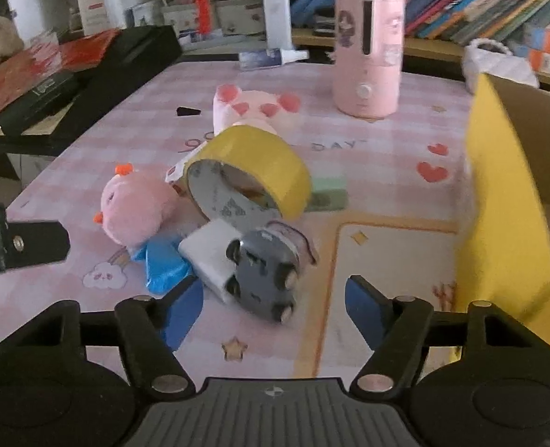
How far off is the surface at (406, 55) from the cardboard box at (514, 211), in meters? 0.500 meters
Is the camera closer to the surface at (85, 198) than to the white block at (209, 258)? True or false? False
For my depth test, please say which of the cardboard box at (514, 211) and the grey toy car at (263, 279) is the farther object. The grey toy car
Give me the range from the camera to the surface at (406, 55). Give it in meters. 0.537 meters
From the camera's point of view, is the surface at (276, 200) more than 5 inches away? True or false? True
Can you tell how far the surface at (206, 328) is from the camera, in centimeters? 22.5 centimeters
